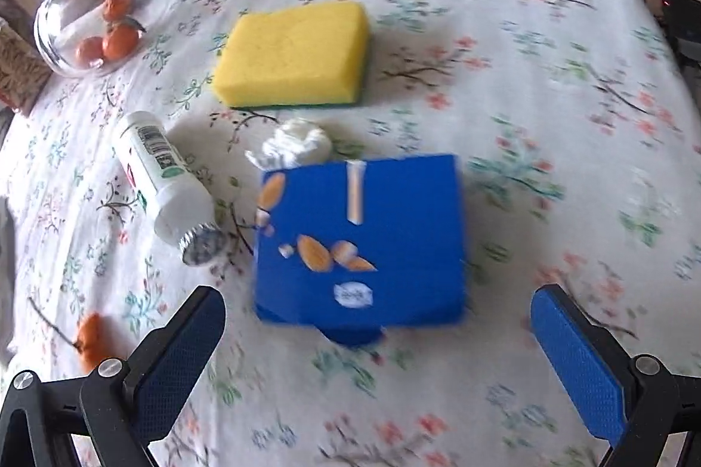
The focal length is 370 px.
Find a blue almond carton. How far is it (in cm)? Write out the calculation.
Location: (358, 253)
Edge pixels: (352, 160), (364, 344)
Size in pixels = sqrt((364 - 352)^2 + (344 - 160)^2) = 184 px
Real size: about 7.7 cm
Distance from the camera = focal length * real size / size in pixels = 370 * 7.7 / 184 = 15.5 cm
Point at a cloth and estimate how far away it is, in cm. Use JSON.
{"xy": [521, 56], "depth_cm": 19.2}
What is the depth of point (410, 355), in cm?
14.5
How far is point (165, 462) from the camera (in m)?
0.137
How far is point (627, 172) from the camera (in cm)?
15.4
